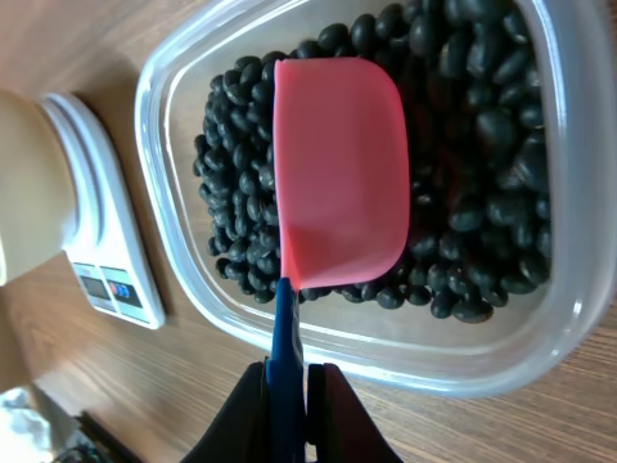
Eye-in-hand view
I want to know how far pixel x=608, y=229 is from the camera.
That's 7.9 centimetres.
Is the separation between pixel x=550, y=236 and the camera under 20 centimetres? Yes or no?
Yes.
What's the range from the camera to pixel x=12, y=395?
Estimated at 181.6 centimetres.
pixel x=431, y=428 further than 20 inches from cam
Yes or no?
No.
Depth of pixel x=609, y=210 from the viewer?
Roughly 7.8 centimetres from the viewpoint.
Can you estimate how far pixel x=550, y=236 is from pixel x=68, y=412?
My estimate is 99.9 centimetres.
